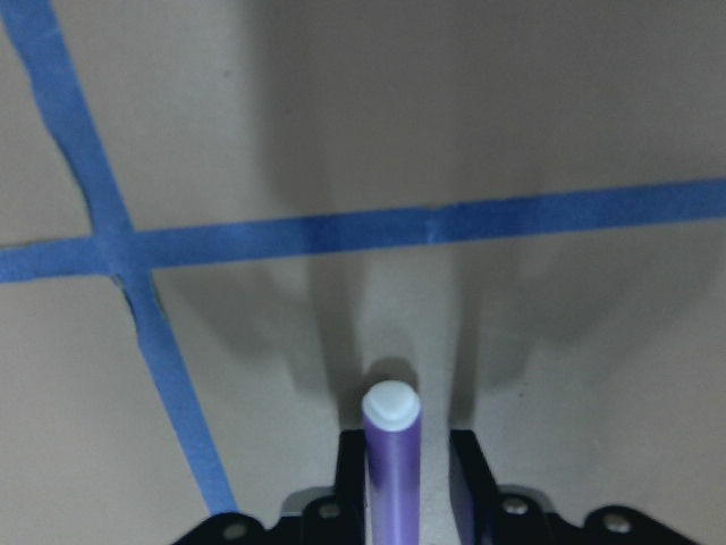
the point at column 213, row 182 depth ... 114 mm
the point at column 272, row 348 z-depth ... 139 mm
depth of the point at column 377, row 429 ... 135 mm
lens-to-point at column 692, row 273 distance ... 129 mm
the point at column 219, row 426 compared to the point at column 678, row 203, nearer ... The point at column 678, row 203
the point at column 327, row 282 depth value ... 128 mm
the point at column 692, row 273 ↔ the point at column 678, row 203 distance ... 21 mm
